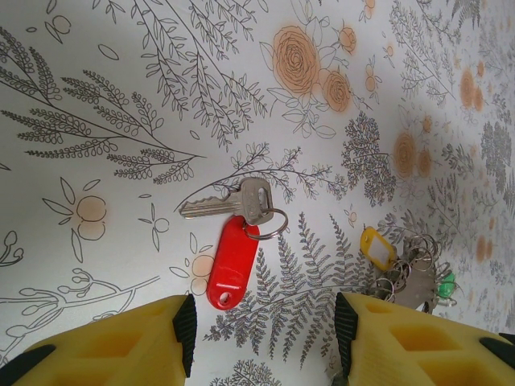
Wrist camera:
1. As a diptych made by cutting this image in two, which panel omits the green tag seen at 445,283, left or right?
left
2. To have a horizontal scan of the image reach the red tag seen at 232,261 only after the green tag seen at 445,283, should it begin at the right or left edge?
right
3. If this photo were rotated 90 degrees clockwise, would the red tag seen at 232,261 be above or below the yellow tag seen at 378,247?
above
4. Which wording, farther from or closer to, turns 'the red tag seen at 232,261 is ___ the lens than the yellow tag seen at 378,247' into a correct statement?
closer to
